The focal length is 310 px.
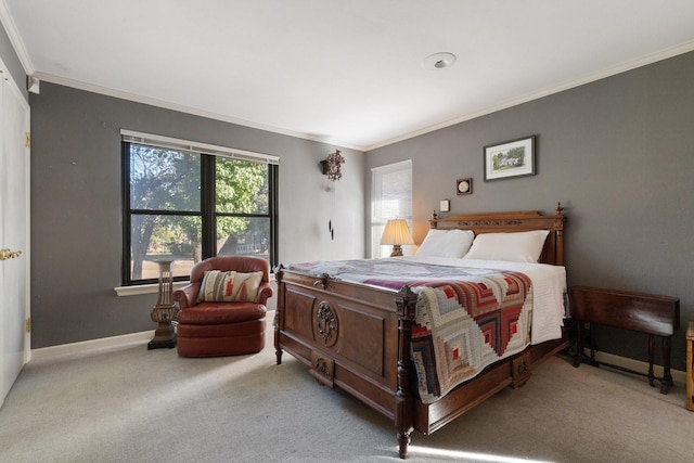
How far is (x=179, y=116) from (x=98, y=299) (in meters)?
2.11

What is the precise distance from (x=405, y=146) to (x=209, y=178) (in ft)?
8.88

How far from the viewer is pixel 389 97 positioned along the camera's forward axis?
3283mm

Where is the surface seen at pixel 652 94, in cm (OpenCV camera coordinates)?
(246, -110, 252)

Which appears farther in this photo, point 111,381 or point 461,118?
point 461,118

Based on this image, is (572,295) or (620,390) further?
(572,295)

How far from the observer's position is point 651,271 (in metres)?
2.51

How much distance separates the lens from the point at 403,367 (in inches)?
60.8

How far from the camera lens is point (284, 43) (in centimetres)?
236

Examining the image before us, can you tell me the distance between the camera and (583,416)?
1.91 m

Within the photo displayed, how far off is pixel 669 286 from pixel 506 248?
1.16 m

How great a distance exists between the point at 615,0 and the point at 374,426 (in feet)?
9.65

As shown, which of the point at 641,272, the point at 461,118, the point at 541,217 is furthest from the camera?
the point at 461,118

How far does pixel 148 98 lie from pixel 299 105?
1602 mm

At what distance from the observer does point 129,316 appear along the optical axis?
10.6 ft

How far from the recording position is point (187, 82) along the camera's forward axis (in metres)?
3.00

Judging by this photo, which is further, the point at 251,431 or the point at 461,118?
the point at 461,118

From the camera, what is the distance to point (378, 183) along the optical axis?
509cm

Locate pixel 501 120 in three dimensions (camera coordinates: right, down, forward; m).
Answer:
(1.72, -1.23, 3.47)

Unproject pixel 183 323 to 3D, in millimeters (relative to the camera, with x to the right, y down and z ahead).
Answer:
(-1465, 827, 2807)

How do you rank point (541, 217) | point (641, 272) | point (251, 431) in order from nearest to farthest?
1. point (251, 431)
2. point (641, 272)
3. point (541, 217)

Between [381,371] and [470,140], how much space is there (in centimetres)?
306

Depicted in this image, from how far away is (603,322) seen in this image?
2471 millimetres
